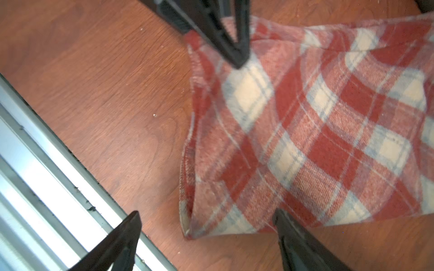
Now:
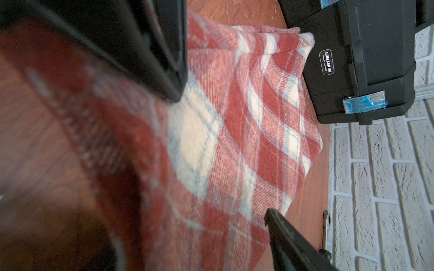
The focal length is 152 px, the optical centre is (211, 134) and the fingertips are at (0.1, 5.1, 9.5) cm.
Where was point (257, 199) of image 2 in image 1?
[303, 178]
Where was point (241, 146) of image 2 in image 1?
[284, 121]
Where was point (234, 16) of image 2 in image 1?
[308, 16]
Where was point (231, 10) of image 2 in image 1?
[304, 12]
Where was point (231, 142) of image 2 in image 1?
[273, 110]
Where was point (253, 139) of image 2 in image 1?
[307, 126]
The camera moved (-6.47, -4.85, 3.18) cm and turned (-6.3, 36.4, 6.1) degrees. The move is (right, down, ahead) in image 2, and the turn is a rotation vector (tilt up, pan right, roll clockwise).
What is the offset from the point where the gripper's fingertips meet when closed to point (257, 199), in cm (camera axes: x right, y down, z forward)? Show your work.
Match in image 1: (303, 178)
Lens distortion: small
With the camera's turn undone = (303, 178) rotated by (6.3, -36.4, -6.1) degrees = (199, 151)
Parallax in x = 199 - 257 = -58 px
Pixels from centre = 199 - 211 = -12 px
Depth = (focal length * move right - pixels from centre * move ahead) / parallax = (152 * (-6.47) - (-12) * 3.18) / (-58) = (-983.44 - (-38.16)) / (-58) = -945.28 / (-58) = 16.3 cm
Right of the camera ~ 5.0 cm
Down from the camera ~ 6.6 cm
From the fingertips = (right, down, depth) - fingertips = (5.0, 6.6, 16.3) - (0.1, 5.1, 9.5) = (4.9, 1.5, 6.8) cm
Would closing now pinch that exact spot? no
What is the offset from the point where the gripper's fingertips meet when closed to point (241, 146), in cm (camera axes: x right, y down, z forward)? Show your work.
Match in image 1: (284, 121)
Lens distortion: small
With the camera's turn undone = (284, 121) rotated by (6.3, -36.4, -6.1) degrees = (180, 103)
Parallax in x = 180 - 241 = -61 px
Pixels from centre = 180 - 211 = -31 px
Depth = (focal length * move right - pixels from centre * move ahead) / parallax = (152 * (-6.47) - (-31) * 3.18) / (-61) = (-983.44 - (-98.58)) / (-61) = -884.86 / (-61) = 14.5 cm
Right of the camera = (x - centre x) * depth / focal length = (241 - 211) * 14.5 / 152 = 2.9 cm
Down from the camera = (y - centre y) * depth / focal length = (146 - 134) * 14.5 / 152 = 1.1 cm
From the fingertips = (right, down, depth) - fingertips = (2.9, 1.1, 14.5) - (0.1, 5.1, 9.5) = (2.8, -4.0, 5.0) cm
Would closing now pinch that exact spot? no
